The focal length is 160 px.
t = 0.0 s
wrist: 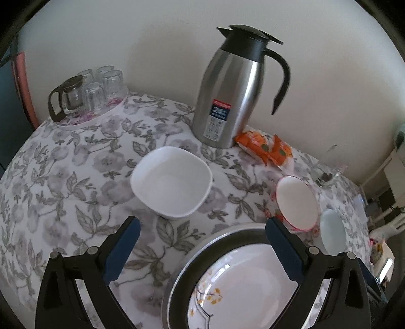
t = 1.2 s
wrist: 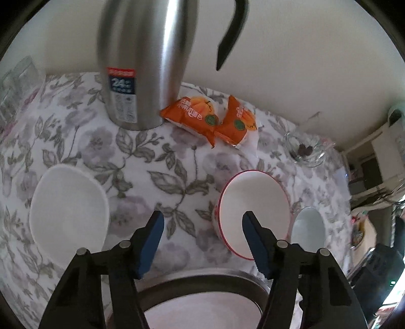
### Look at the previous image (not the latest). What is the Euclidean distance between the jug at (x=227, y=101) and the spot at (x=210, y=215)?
roughly 21.0 centimeters

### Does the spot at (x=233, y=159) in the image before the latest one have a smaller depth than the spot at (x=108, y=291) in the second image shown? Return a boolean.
false

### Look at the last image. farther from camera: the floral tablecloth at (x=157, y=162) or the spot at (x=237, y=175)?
the floral tablecloth at (x=157, y=162)

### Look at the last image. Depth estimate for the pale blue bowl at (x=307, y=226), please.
roughly 23.6 centimeters

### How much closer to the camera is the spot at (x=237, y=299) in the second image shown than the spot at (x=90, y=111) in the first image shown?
18.8 centimeters

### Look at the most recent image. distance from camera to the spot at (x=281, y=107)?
roughly 36.6 centimeters

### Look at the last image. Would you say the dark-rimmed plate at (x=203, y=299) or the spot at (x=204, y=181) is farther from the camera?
the spot at (x=204, y=181)

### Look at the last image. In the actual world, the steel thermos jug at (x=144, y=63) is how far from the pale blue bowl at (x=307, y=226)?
roughly 35.9 centimeters

